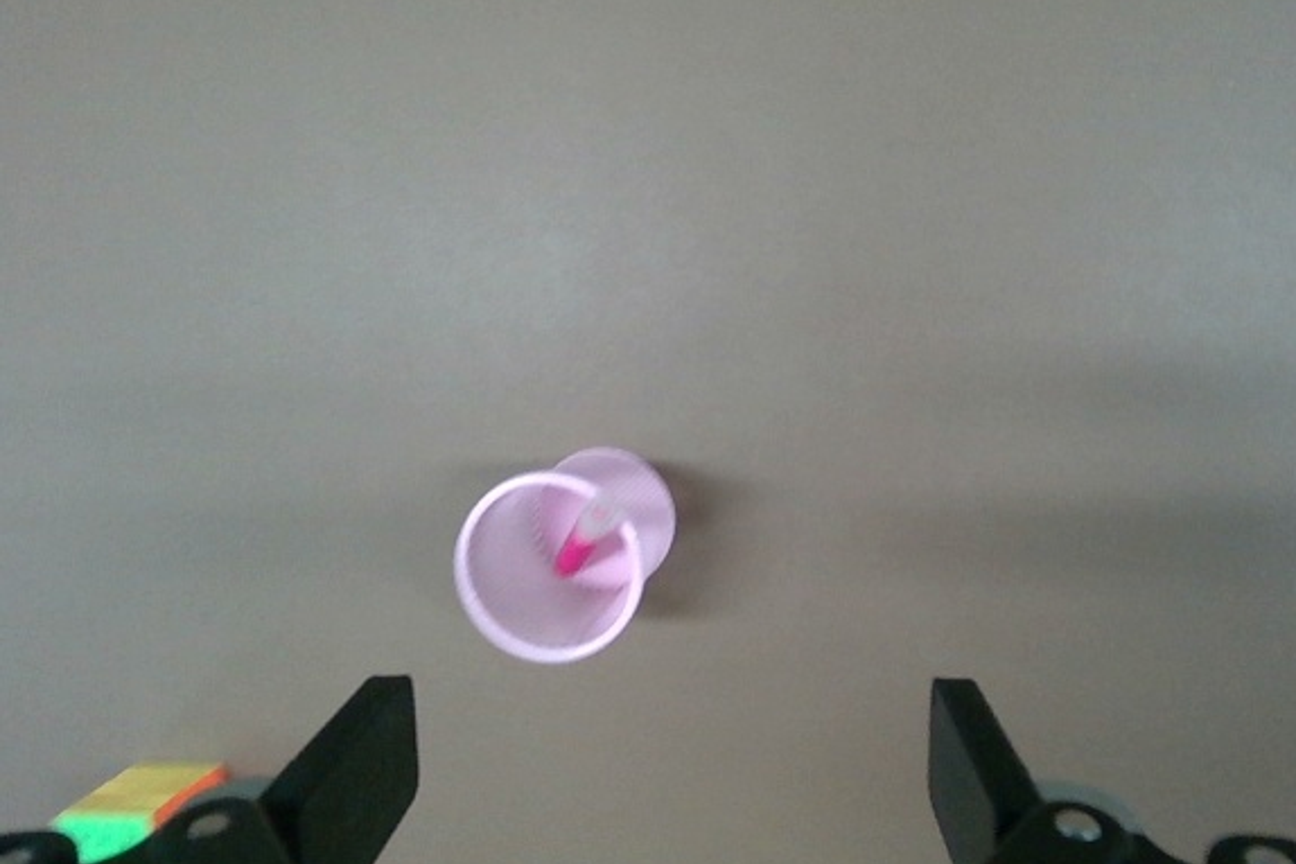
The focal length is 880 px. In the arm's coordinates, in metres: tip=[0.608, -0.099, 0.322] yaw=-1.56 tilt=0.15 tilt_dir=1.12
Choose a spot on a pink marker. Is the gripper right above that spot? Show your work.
Pink marker: at (583, 547)
Where the gripper would land: (792, 498)
Offset right in the image ≈ -0.115 m
Offset up in the image ≈ -0.025 m
Image right, in the arm's axes = (cos(yaw), sin(yaw)) = (cos(-1.56), sin(-1.56)) = (0.011, -1.000)
Image up, in the arm's axes = (-sin(yaw), cos(yaw)) = (1.000, 0.011)
Move = offset right * image right + offset up * image up = -0.115 * (0.011, -1.000) + (-0.025) * (1.000, 0.011) = (-0.026, 0.115) m
Goal = tip + move = (0.608, -0.099) + (-0.026, 0.115) = (0.582, 0.016) m
Distance to move = sqrt((-0.026)^2 + 0.115^2) = 0.118 m
Lined up (within 0.02 m)? 0.118 >= 0.02, so no
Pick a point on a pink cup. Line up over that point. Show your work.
Pink cup: at (549, 616)
Where the gripper would land: (792, 498)
Offset right in the image ≈ -0.124 m
Offset up in the image ≈ -0.055 m
Image right, in the arm's axes = (cos(yaw), sin(yaw)) = (cos(-1.56), sin(-1.56)) = (0.011, -1.000)
Image up, in the arm's axes = (-sin(yaw), cos(yaw)) = (1.000, 0.011)
Move = offset right * image right + offset up * image up = -0.124 * (0.011, -1.000) + (-0.055) * (1.000, 0.011) = (-0.056, 0.123) m
Goal = tip + move = (0.608, -0.099) + (-0.056, 0.123) = (0.552, 0.024) m
Distance to move = sqrt((-0.056)^2 + 0.123^2) = 0.135 m
Lined up to begin with (within 0.02 m)? 0.135 >= 0.02, so no
